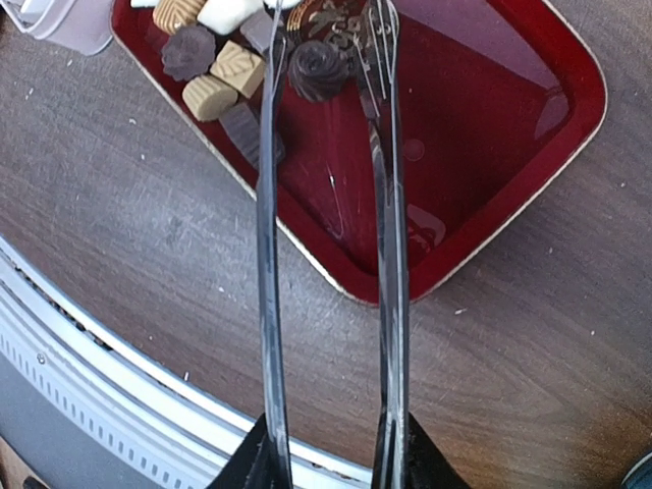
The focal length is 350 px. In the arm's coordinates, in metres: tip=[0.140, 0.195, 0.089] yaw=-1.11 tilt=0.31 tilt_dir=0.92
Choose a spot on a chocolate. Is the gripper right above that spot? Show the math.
Chocolate: pixel (318, 71)
Where the gripper would land: (358, 326)
Error right in the picture ≈ -0.014 m
Error up in the picture ≈ 0.121 m
Picture right, in the arm's axes = (cos(yaw), sin(yaw)) = (cos(-1.11), sin(-1.11)) = (0.445, -0.896)
Picture up, in the arm's axes = (-sin(yaw), cos(yaw)) = (0.896, 0.445)
Move = error right × picture right + error up × picture up = -0.014 × (0.445, -0.896) + 0.121 × (0.896, 0.445) = (0.102, 0.066) m
New position = tip + move = (0.140, 0.195) + (0.102, 0.066) = (0.242, 0.261) m
Length of the move = √(0.102² + 0.066²) = 0.121 m
Lined up (within 0.02 m)? 0.121 ≥ 0.02, so no
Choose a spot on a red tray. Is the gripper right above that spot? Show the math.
Red tray: pixel (503, 91)
Where the gripper would land: (358, 326)
Error right in the picture ≈ 0.074 m
Error up in the picture ≈ 0.117 m
Picture right, in the arm's axes = (cos(yaw), sin(yaw)) = (cos(-1.11), sin(-1.11)) = (0.445, -0.896)
Picture up, in the arm's axes = (-sin(yaw), cos(yaw)) = (0.896, 0.445)
Move = error right × picture right + error up × picture up = 0.074 × (0.445, -0.896) + 0.117 × (0.896, 0.445) = (0.138, -0.014) m
New position = tip + move = (0.140, 0.195) + (0.138, -0.014) = (0.278, 0.181) m
Length of the move = √(0.138² + (-0.014)²) = 0.139 m
Lined up (within 0.02 m)? 0.139 ≥ 0.02, so no
